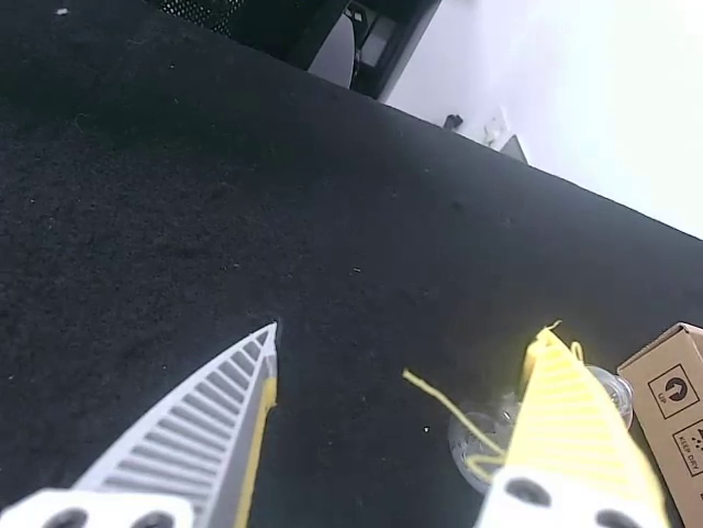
Q1. camera to the surface at [431, 281] distance pls
Answer in cm.
A1. about 29.6 cm

Q2. Along the viewing direction, how far away is the surface at [442, 95]? Answer in cm.
A2. about 176.2 cm

Q3. How far into the scene is the surface at [517, 311], counting from the camera? Answer in cm.
A3. about 31.1 cm

Q4. Compare the surface at [503, 387] with the surface at [361, 383]: which one is closer to the camera?
A4. the surface at [361, 383]

Q5. Give me the depth of the surface at [415, 426]. Answer in cm.
A5. about 22.6 cm

